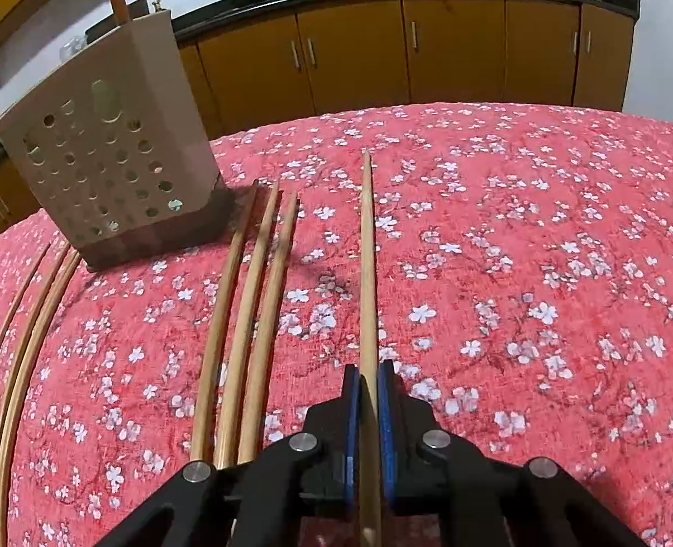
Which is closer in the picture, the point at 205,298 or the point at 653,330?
the point at 653,330

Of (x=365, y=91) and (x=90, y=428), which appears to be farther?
(x=365, y=91)

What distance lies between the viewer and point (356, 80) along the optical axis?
1.19m

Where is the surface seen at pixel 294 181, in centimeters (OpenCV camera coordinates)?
(-3.1, -6.6, 24.2)

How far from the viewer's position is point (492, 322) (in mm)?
136

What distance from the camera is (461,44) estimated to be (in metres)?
1.06

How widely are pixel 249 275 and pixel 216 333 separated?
37mm

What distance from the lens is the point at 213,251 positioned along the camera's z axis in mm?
206

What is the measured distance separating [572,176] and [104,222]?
13.03 inches

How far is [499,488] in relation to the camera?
5.6 centimetres

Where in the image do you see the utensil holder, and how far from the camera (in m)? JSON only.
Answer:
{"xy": [108, 158], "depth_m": 0.162}

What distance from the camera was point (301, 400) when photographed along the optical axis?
5.12 inches

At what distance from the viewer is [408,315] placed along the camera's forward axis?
0.485 feet

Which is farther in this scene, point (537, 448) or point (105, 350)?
point (105, 350)

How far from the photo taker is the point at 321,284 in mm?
170

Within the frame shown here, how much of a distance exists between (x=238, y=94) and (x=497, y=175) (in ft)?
4.15

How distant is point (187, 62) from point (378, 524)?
1444 millimetres

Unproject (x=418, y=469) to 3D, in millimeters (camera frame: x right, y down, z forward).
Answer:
(17, 42, 64)
